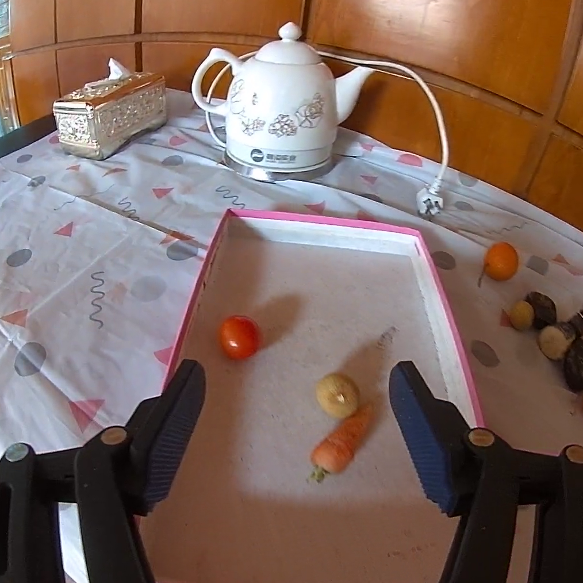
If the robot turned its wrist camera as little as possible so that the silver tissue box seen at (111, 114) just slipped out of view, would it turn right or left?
Right
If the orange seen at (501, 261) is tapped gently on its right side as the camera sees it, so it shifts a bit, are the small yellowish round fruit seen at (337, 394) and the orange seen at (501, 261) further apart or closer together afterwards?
Closer together
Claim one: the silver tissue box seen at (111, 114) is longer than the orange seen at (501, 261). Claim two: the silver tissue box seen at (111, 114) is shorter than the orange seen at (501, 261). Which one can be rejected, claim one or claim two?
Claim two
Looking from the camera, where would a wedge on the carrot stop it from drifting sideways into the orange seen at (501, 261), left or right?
Right
